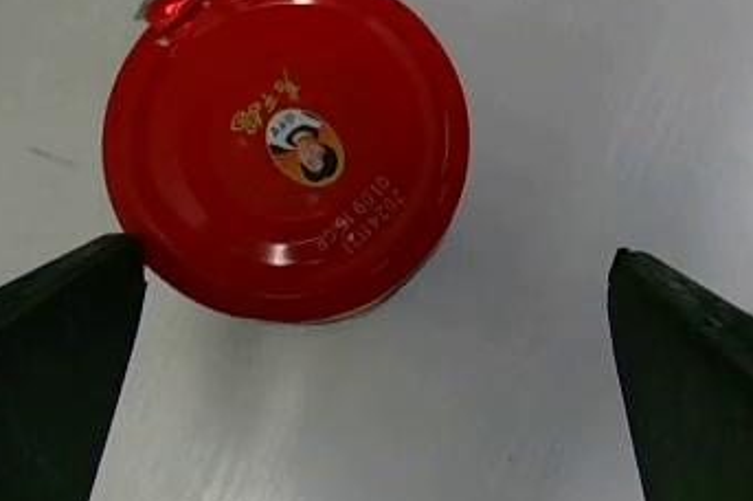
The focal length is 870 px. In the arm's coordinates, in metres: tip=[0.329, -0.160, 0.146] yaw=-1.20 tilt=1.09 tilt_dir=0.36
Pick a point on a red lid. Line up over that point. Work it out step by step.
Red lid: pixel (286, 124)
Where the gripper would land: (371, 267)
Gap right in the image ≈ -0.015 m
Gap up in the image ≈ 0.024 m
Image right, in the arm's axes = (cos(yaw), sin(yaw)) = (cos(-1.20), sin(-1.20)) = (0.362, -0.932)
Image up, in the arm's axes = (-sin(yaw), cos(yaw)) = (0.932, 0.362)
Move = gap right · image right + gap up · image up = -0.015 · (0.362, -0.932) + 0.024 · (0.932, 0.362) = (0.017, 0.023) m
Target = tip + move = (0.329, -0.160) + (0.017, 0.023) = (0.346, -0.137) m
Length of the move = √(0.017² + 0.023²) = 0.029 m
Lined up before the move (within 0.02 m)? 0.029 ≥ 0.02, so no
